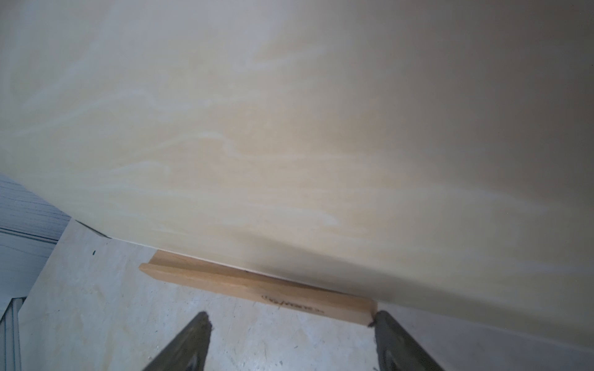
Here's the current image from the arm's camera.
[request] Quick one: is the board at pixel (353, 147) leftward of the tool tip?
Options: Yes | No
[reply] No
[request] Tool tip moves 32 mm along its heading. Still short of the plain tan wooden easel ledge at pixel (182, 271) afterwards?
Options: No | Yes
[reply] Yes
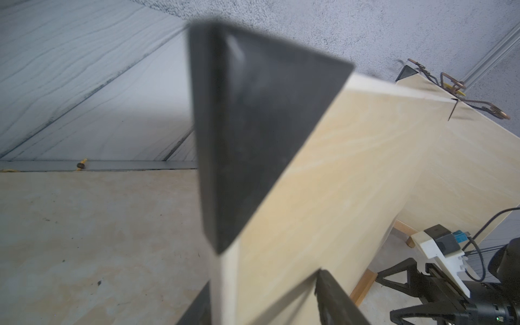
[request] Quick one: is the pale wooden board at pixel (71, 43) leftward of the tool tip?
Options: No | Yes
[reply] Yes
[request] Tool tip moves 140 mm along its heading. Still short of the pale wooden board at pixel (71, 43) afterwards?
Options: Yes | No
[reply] Yes
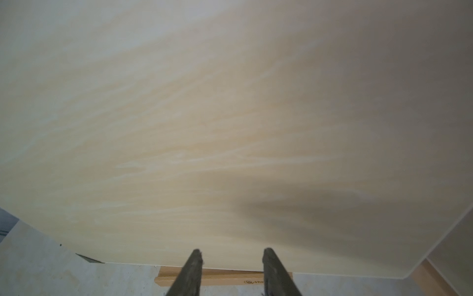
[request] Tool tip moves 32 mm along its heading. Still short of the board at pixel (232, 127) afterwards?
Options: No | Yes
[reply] No
